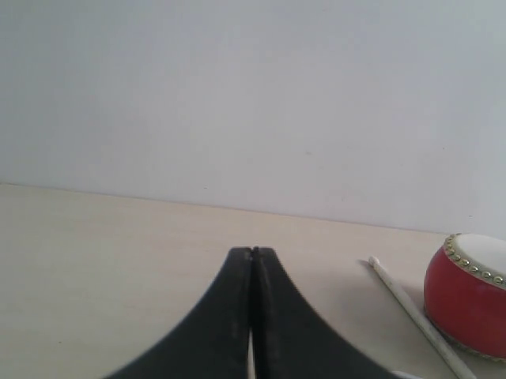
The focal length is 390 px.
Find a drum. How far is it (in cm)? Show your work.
Position in the image: (464, 286)
Opposite edges: (464, 234), (464, 348)
Apparent size = 348 − 234 = 114 px
True size ≈ 12.5 cm
Distance = focal length × true size / apparent size = 390 × 12.5 / 114 = 42.8 cm
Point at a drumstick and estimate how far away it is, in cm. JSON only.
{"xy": [447, 353], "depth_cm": 42.4}
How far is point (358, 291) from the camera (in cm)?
52.1
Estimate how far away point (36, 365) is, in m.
0.343
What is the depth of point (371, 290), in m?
0.527
